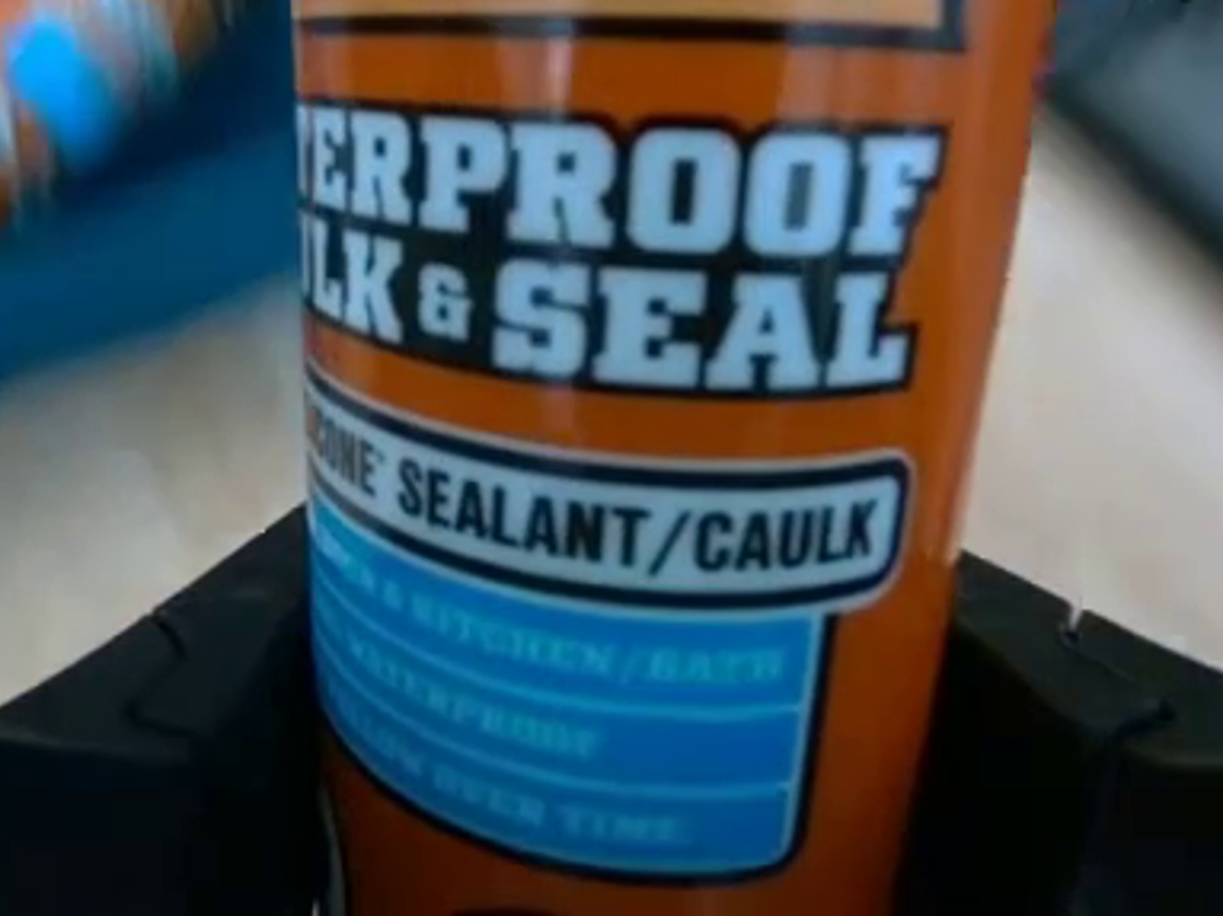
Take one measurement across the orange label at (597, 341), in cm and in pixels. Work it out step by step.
True span ≈ 4.0 cm
Edge pixels: (308, 341), (988, 341)
Span in pixels = 988 − 308 = 680 px
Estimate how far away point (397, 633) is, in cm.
6.3
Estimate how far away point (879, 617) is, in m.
0.061
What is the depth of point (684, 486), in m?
0.055
